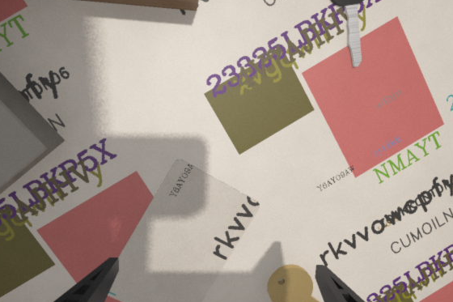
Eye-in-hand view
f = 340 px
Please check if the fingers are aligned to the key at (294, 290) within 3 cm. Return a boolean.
False

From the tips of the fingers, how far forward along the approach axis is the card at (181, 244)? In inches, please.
1.8 in from the fingertips.

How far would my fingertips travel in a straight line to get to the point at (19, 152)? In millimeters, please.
The gap is 98 mm.

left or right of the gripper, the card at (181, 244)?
Hmm, left.

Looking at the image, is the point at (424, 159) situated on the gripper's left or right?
For the point at (424, 159), it's right.

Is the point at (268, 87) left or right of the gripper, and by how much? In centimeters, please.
My estimate is 2.6 cm right.

